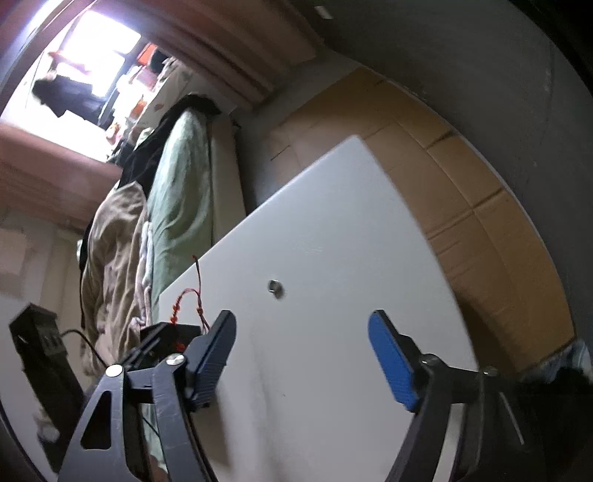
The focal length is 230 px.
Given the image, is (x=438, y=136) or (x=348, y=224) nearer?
(x=348, y=224)

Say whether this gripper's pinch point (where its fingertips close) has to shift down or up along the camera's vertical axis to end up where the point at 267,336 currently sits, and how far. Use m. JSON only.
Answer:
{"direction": "down", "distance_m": 0.041}

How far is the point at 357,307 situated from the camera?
16.0 centimetres

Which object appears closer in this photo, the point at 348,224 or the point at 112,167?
the point at 348,224

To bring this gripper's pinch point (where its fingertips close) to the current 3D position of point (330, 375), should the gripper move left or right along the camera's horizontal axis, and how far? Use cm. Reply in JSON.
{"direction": "right", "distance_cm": 2.3}

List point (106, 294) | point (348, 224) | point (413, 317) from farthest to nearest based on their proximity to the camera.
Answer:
point (106, 294), point (348, 224), point (413, 317)

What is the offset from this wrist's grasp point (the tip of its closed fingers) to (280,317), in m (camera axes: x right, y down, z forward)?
(-0.019, 0.021, 0.073)

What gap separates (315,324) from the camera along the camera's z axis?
0.18m

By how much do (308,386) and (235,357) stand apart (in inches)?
3.80

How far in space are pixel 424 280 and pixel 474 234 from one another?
491 mm

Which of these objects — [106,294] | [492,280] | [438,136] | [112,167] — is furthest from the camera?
[112,167]

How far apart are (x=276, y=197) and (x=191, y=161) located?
0.66m

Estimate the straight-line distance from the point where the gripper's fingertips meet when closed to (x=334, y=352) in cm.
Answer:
5.6

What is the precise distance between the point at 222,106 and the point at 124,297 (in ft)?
4.51

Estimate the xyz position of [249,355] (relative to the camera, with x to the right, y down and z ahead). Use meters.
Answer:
(-0.051, 0.103, 0.213)

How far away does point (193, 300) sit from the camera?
11.96 inches

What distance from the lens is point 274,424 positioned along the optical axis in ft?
0.57

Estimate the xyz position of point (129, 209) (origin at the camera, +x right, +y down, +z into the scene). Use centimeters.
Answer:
(-54.0, -14.4, 56.5)

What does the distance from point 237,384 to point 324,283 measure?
151 millimetres

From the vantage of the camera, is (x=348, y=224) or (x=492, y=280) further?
(x=492, y=280)

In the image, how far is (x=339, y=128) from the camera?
818mm

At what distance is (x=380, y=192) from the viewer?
0.17m

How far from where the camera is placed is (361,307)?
0.16 meters

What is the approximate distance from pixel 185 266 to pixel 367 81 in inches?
41.63

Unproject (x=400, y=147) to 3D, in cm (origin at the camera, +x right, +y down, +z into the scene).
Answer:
(33.0, -35.0, 63.5)

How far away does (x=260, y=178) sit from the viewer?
40.88 inches

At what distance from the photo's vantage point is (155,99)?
3.390ft
